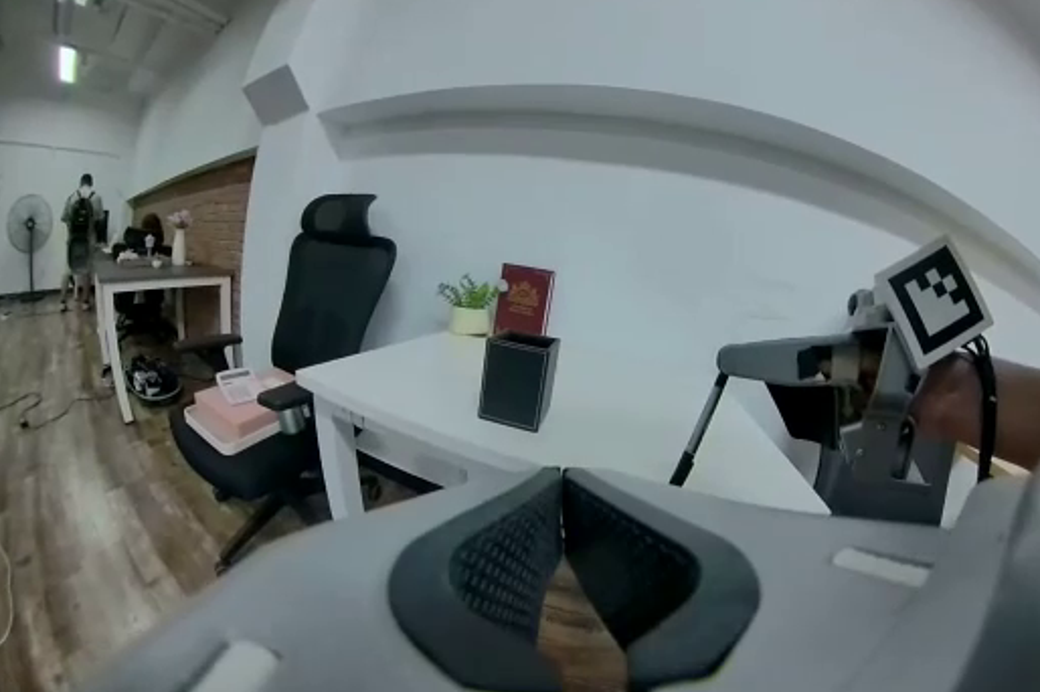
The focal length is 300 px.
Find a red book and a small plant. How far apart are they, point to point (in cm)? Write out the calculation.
Red book: pixel (523, 298), depth ≈ 87.5 cm
Small plant: pixel (464, 294), depth ≈ 89.9 cm
Difference across the image ≈ 18.4 cm
Depth difference = 89.9 - 87.5 = 2.4 cm
Total distance = √(difference across the image² + depth difference²) = √(18.4² + 2.4²) = 18.6 cm
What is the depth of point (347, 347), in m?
0.842
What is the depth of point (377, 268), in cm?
86.1
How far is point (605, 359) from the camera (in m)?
0.849
